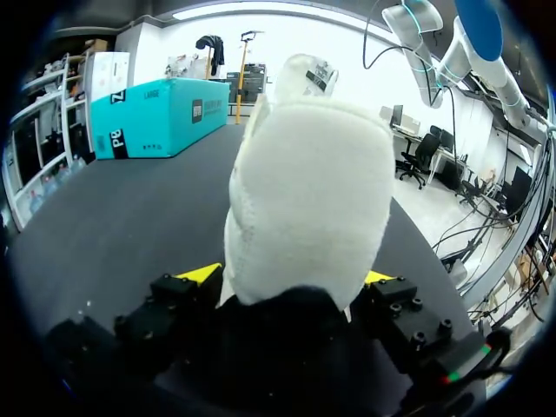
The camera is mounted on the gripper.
How far back from the lens is the surface at 337,160? I need it in metres. Round it. The surface at 337,160 appears at a camera distance of 0.05 meters.
How far back from the lens is the surface at 398,143? I need it in metres. Round it. The surface at 398,143 appears at a camera distance of 2.85 meters.
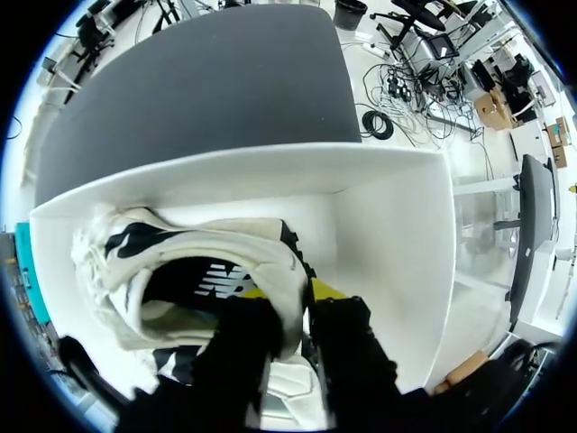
How far back from the lens is the surface at 440,157? I need it in metres. Round it. The surface at 440,157 appears at a camera distance of 0.05 meters.
How far back from the lens is the surface at 243,59? I need it in metres. Round it. The surface at 243,59 appears at a camera distance of 0.19 meters.
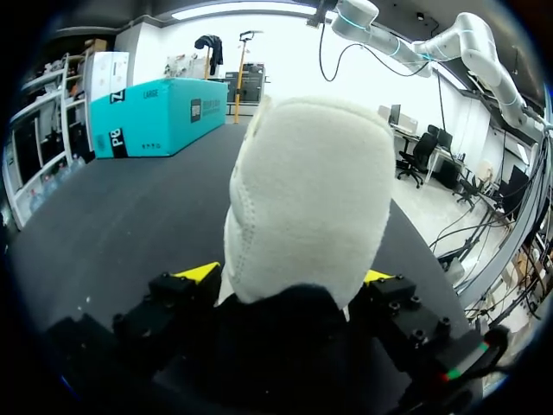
How far back from the lens is the surface at 193,112? I need it in metres. Round it. The surface at 193,112 appears at a camera distance of 0.35 meters.
How far back from the lens is the surface at 397,88? I need it in metres. Round it. The surface at 397,88 appears at a camera distance of 2.42 meters.
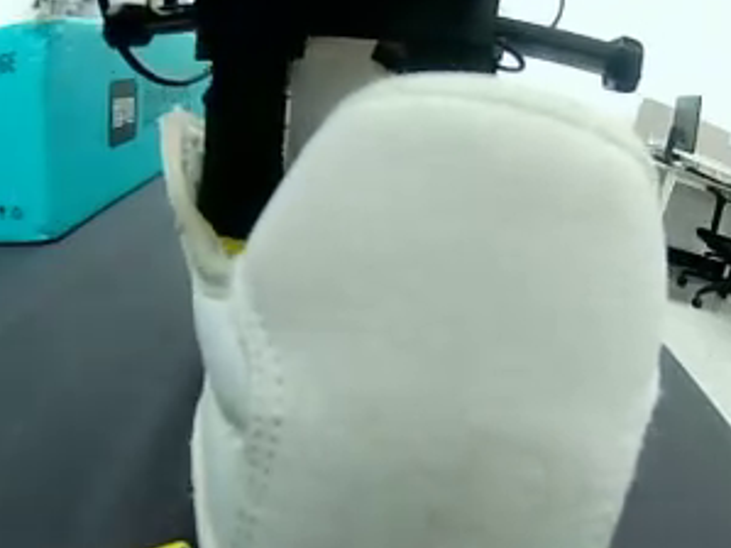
How far back from the lens is the surface at 47,250? I need it in metres. Round it. The surface at 47,250 appears at a camera distance of 0.30 meters.
How far back from the lens is the surface at 380,409? I need it in metres. Round it. The surface at 380,409 appears at a camera distance of 0.06 meters.
